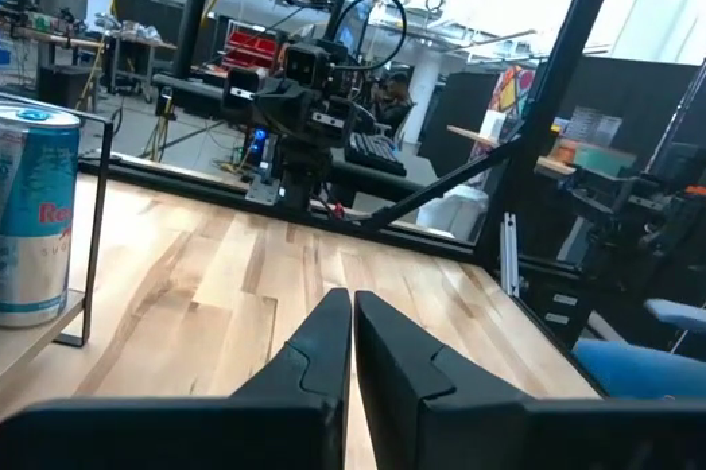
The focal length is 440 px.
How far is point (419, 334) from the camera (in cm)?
7.9
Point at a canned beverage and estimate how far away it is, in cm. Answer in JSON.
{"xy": [37, 131], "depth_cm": 24.2}
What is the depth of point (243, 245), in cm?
58.4
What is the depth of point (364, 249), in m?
0.700
